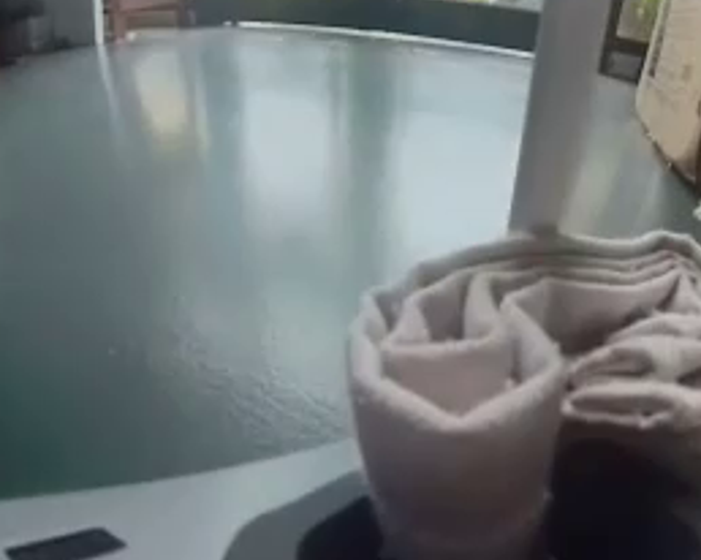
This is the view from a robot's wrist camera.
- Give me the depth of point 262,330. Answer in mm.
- approx. 268mm
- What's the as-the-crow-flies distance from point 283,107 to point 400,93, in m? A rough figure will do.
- approx. 0.21m
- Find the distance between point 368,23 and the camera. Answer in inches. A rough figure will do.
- approx. 56in
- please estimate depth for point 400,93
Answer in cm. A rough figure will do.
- approx. 72cm
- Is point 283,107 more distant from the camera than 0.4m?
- yes
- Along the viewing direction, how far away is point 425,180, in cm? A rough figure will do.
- approx. 42cm
